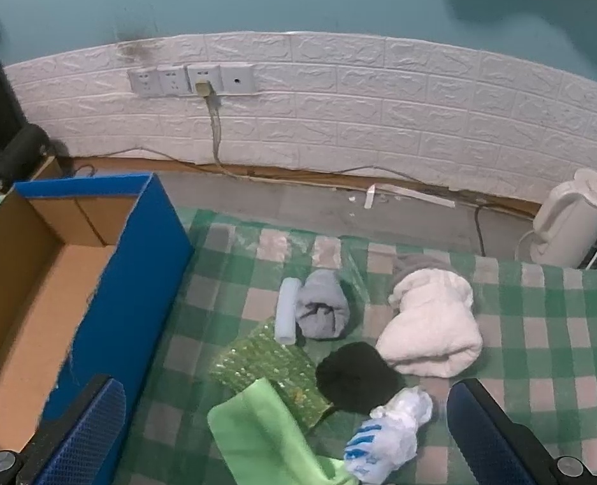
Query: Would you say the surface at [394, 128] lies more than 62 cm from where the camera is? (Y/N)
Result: Y
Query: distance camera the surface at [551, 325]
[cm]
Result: 35.8 cm
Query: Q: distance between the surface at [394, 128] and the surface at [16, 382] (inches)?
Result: 33.7 in
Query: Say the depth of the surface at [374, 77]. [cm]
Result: 77.6 cm
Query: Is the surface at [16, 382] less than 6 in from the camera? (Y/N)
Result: N
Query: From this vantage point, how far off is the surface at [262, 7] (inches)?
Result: 27.6 in
